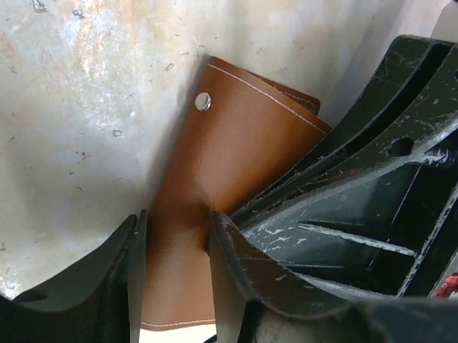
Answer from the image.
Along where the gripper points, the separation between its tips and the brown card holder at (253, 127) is 2.7cm.
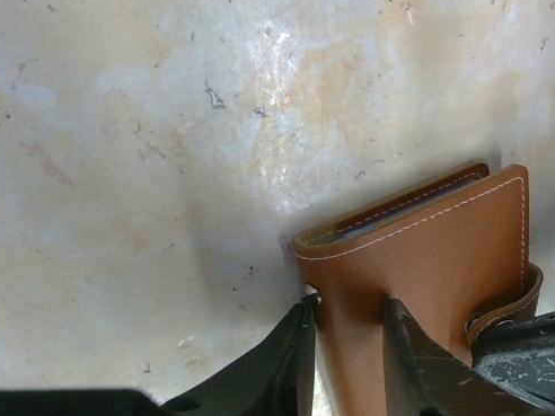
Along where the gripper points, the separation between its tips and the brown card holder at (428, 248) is 1.6cm.
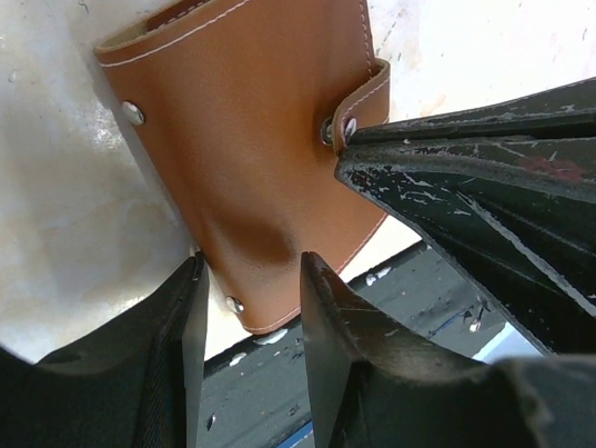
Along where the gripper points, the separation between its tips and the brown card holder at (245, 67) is 2.3cm.
